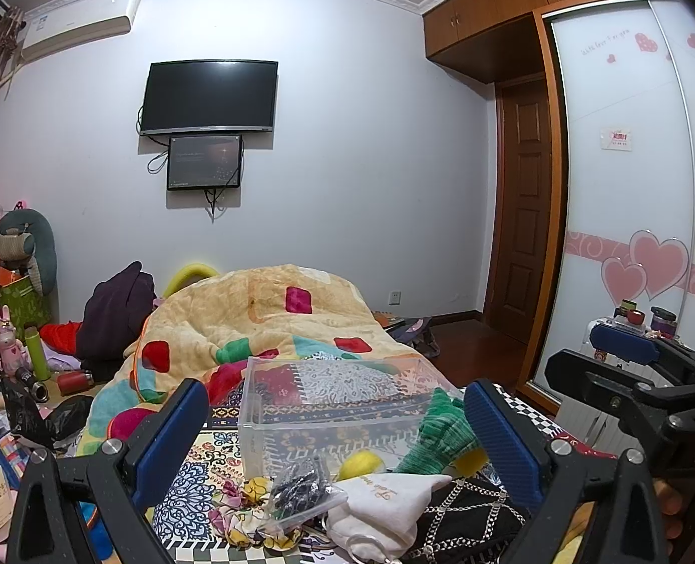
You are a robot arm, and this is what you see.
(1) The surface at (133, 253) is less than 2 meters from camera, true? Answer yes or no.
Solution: Yes.
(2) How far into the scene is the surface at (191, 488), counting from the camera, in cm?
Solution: 22.5
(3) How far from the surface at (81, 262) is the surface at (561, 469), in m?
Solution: 1.953
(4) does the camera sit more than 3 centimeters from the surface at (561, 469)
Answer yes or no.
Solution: Yes.
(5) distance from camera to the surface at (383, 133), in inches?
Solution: 71.0
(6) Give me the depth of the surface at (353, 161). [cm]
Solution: 177.3
